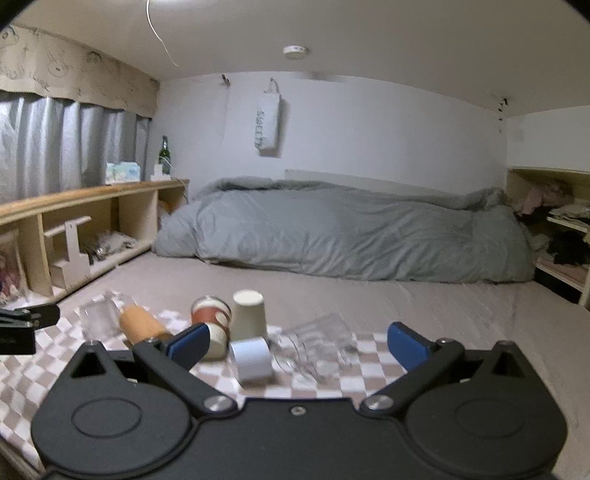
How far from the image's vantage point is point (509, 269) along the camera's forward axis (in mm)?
1050

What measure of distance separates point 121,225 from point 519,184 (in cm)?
235.6

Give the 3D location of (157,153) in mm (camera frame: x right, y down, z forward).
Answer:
(-869, -619, 1416)

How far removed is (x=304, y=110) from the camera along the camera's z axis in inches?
52.49

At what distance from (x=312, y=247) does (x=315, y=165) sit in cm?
53.7

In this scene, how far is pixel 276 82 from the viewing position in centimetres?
128.3

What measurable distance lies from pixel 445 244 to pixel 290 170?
874 mm

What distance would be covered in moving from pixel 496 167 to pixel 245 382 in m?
1.78

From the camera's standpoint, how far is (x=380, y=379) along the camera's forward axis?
42.5cm

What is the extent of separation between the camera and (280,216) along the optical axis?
117.8cm

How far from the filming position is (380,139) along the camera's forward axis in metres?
1.36

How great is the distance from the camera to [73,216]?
0.81m

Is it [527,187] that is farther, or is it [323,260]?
[527,187]

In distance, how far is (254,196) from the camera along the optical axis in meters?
1.27

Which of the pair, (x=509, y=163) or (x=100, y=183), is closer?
(x=100, y=183)

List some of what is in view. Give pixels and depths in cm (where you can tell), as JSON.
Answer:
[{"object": "white cup", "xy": [253, 356], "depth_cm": 39.3}, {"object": "clear mug", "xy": [317, 343]}]

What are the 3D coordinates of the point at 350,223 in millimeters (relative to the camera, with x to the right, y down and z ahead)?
(220, -145, 1197)

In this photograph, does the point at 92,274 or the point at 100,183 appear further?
the point at 100,183
